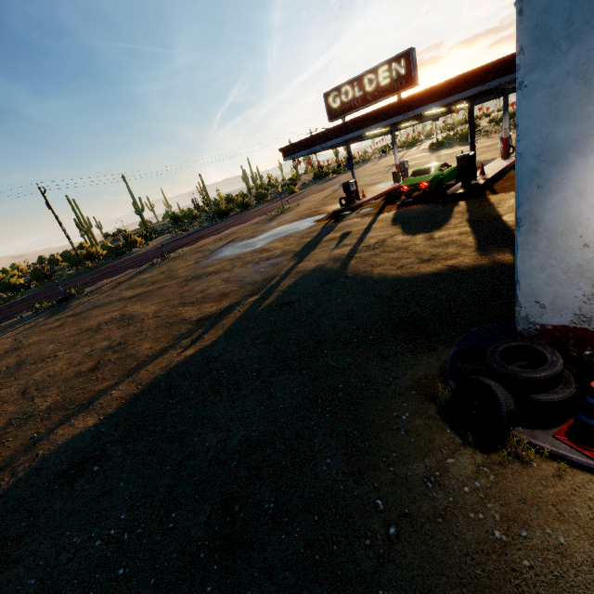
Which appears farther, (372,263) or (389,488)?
(372,263)

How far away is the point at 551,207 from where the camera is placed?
115 inches

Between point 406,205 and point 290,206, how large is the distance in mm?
14121

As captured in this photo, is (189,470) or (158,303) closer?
(189,470)

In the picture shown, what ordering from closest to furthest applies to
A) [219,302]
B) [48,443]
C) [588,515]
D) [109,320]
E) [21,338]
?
[588,515] → [48,443] → [219,302] → [109,320] → [21,338]

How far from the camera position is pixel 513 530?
2596mm

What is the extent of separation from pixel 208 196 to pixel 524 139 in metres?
68.4

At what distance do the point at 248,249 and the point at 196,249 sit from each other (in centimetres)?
654

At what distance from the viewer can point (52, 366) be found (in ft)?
30.8

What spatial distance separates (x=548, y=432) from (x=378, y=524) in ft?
6.67

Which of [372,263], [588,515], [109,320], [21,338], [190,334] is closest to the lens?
[588,515]

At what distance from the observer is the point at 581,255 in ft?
9.62

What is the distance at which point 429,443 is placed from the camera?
3.55 metres

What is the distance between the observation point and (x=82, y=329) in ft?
39.4

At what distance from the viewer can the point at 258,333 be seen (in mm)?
7516

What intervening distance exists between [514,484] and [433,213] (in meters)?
11.6

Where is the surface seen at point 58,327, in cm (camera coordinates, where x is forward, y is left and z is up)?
(1336, 1075, -136)

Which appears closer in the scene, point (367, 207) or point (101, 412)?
point (101, 412)

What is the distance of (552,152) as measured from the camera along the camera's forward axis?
8.99ft

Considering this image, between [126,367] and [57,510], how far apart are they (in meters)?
3.95

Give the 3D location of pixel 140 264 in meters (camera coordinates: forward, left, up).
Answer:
(21.73, 11.44, 2.34)

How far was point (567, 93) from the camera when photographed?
2518 mm

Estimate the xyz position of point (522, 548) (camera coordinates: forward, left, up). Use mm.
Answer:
(2465, -1876, -2091)
